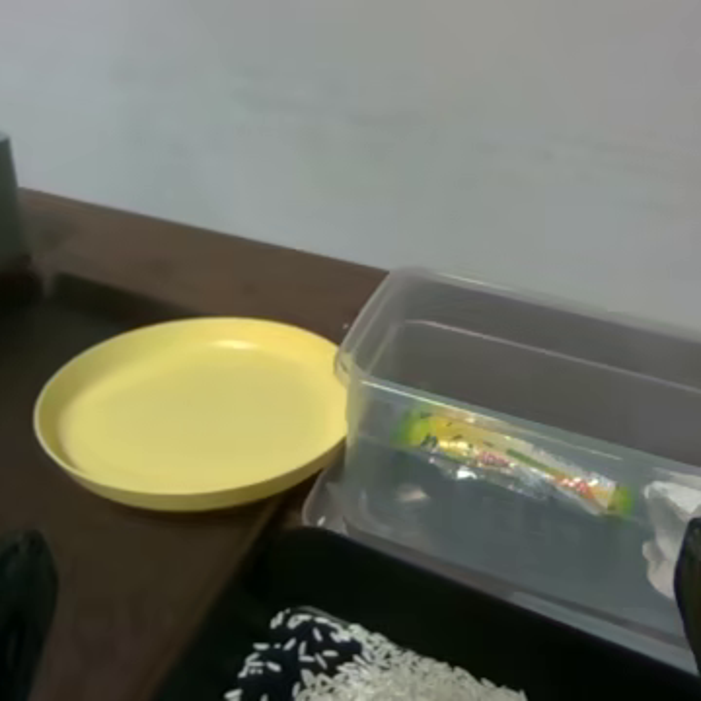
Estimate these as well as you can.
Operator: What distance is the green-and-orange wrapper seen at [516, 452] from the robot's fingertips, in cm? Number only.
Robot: 26.6
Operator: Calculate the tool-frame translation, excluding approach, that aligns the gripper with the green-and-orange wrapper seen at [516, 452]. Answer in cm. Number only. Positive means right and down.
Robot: (8.8, 12.4)
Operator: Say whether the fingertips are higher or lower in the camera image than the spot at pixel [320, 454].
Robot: lower
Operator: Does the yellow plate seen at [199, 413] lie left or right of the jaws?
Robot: left
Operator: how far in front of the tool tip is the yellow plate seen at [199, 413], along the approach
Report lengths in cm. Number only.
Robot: 26.3
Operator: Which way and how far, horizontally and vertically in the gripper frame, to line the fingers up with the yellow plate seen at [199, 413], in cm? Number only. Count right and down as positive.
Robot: (-9.6, 12.7)
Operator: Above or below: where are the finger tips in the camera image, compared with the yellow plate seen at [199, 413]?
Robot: below
